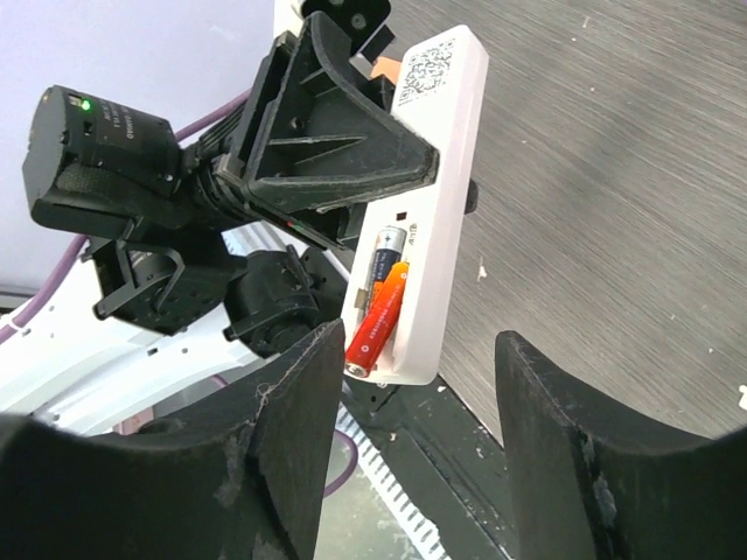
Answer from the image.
Operator: Does the ray from the fingers go within 1 centimeter of the QR label?
Robot: nope
Operator: At what distance from the camera does the QR label appear? (in centimeters) No need to be exact.
Robot: 21 centimeters
